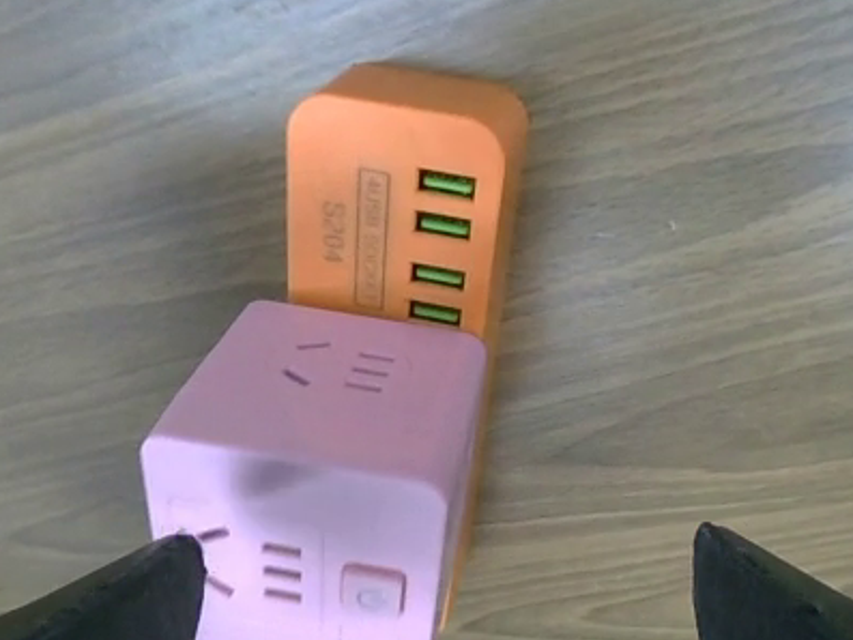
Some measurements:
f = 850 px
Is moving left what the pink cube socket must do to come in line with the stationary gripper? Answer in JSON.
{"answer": false}

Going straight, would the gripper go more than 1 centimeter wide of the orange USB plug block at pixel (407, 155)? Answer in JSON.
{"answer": true}

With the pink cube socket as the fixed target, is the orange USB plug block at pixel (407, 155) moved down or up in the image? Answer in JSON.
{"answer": "down"}

